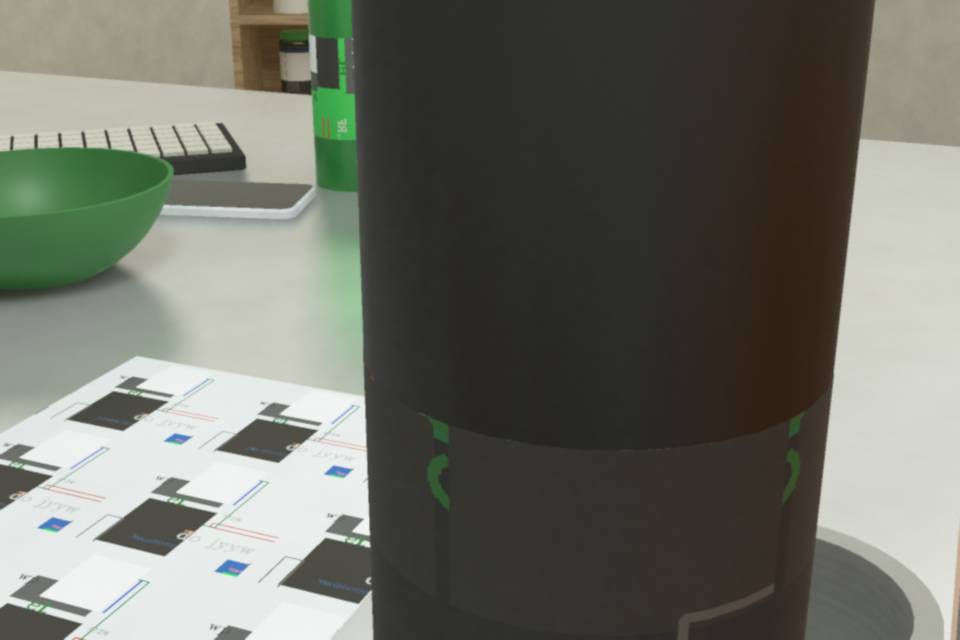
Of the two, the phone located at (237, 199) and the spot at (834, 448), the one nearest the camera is the spot at (834, 448).
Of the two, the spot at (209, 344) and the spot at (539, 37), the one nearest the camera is the spot at (539, 37).
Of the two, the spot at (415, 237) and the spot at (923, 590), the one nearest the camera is the spot at (415, 237).
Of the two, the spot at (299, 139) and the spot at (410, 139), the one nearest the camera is the spot at (410, 139).
